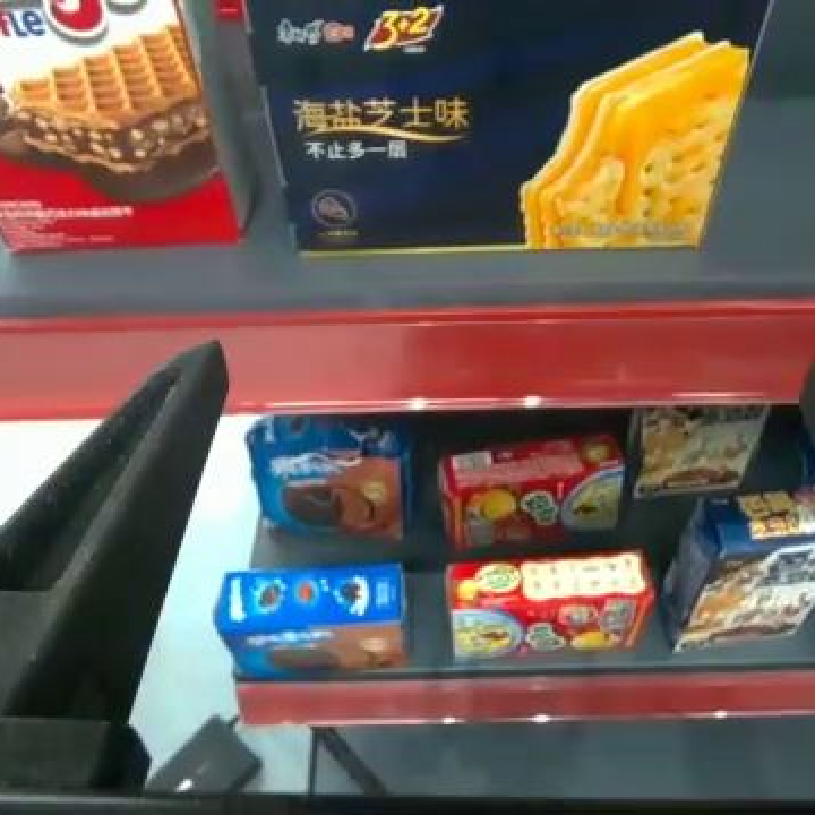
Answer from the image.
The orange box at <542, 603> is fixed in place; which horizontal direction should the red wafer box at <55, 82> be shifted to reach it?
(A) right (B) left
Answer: A
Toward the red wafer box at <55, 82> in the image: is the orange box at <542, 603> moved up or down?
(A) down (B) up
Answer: B
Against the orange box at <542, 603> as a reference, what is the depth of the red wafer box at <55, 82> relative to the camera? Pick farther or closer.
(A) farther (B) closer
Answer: B
